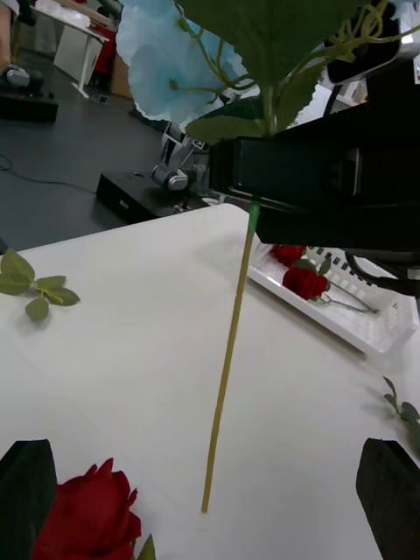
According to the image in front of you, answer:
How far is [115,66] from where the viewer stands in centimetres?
498.6

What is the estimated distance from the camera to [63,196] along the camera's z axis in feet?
7.546

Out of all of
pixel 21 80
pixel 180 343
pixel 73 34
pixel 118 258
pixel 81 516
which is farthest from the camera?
pixel 73 34

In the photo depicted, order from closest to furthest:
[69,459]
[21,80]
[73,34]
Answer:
1. [69,459]
2. [21,80]
3. [73,34]

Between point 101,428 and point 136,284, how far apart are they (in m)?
0.272

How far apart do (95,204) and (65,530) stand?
2.370 meters

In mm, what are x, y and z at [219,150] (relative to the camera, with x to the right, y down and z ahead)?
(5, -55, 145)

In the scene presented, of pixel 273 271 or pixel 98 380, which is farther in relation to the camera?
pixel 273 271

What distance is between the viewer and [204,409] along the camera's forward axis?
1.432ft

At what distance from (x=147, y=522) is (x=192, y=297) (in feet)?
1.211

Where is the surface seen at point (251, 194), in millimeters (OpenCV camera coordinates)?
(18, -36, 145)

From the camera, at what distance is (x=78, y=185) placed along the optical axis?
2.505 meters

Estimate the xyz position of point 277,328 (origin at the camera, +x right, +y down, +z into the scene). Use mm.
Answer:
(134, 93, 660)

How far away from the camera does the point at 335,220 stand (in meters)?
0.164

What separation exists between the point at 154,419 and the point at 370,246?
1.085 feet

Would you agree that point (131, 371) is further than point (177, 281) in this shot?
No

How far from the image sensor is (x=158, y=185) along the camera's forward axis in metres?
2.544

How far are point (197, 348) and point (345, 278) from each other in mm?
546

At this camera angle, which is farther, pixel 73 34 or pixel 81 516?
pixel 73 34

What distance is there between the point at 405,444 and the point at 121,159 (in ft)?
10.805

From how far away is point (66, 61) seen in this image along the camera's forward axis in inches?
196.49

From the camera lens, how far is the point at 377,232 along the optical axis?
14.7 cm

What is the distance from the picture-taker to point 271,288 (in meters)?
0.732
